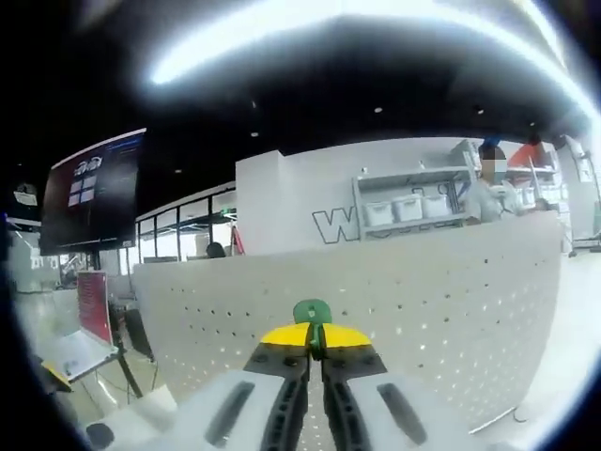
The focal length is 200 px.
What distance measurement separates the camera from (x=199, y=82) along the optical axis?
1.343 meters

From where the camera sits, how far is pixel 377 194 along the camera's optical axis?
2518mm

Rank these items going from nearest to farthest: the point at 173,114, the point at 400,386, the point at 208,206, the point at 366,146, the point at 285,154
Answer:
the point at 400,386
the point at 173,114
the point at 366,146
the point at 285,154
the point at 208,206

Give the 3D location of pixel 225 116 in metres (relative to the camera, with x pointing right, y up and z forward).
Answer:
(-1.059, 1.404, 1.965)

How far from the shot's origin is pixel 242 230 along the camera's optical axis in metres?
2.718

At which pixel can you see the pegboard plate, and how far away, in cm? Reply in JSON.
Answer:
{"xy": [423, 301], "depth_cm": 15.8}

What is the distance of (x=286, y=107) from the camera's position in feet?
6.647

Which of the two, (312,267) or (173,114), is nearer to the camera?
(312,267)

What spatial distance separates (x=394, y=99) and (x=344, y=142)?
1.080 meters

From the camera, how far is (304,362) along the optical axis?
6.6 cm

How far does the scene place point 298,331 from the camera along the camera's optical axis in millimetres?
94

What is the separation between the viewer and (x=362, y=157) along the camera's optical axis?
2.674 meters

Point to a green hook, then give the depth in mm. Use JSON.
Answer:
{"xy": [312, 313], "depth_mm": 122}

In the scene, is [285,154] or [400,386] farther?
[285,154]

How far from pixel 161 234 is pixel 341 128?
190.99 inches

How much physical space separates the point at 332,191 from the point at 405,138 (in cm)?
145.0

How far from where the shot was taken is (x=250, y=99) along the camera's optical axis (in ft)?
5.893

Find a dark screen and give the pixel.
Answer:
(94, 193)

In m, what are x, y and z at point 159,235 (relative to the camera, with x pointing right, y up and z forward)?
(-4.055, -0.117, 4.108)

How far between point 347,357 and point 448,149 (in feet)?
11.070
